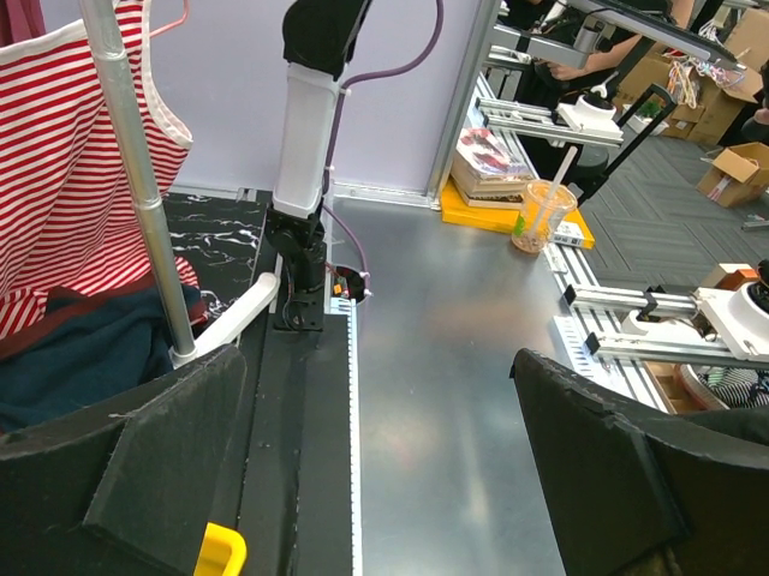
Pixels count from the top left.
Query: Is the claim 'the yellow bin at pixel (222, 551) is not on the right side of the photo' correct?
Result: Yes
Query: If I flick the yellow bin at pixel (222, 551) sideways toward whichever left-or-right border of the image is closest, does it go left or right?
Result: Left
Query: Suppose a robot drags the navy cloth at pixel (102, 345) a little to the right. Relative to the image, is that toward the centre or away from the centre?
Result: Toward the centre
